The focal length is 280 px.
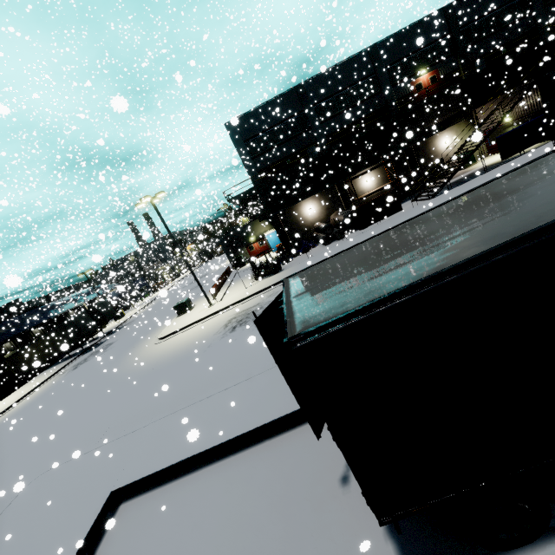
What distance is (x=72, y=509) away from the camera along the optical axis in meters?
7.72

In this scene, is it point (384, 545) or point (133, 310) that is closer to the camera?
point (384, 545)

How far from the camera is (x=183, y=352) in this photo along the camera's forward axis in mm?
16781

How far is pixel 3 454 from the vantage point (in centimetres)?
1492

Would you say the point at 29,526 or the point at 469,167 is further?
the point at 469,167

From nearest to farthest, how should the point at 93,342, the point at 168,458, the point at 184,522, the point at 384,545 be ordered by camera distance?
the point at 384,545
the point at 184,522
the point at 168,458
the point at 93,342

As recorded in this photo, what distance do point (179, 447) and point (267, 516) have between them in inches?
144

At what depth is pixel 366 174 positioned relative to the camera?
3038 cm

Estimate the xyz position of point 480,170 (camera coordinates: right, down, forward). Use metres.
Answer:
(18.38, -9.68, 25.08)

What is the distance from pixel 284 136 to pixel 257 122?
12.2 feet

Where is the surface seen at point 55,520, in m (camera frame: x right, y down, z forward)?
(-6.07, 6.66, 7.60)

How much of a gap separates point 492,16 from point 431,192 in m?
19.3

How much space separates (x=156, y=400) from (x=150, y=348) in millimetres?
10117

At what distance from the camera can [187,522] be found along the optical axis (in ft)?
20.5

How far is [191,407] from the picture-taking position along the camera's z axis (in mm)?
9852

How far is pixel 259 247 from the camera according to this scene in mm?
39938

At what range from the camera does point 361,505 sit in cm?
495

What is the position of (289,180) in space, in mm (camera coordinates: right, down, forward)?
(1278, -10557, 30297)

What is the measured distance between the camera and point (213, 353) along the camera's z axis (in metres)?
14.4

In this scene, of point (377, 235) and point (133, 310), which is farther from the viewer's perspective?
point (133, 310)

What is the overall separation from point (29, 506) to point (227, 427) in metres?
7.14

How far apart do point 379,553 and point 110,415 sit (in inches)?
519

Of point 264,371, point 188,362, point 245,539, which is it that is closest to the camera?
point 245,539
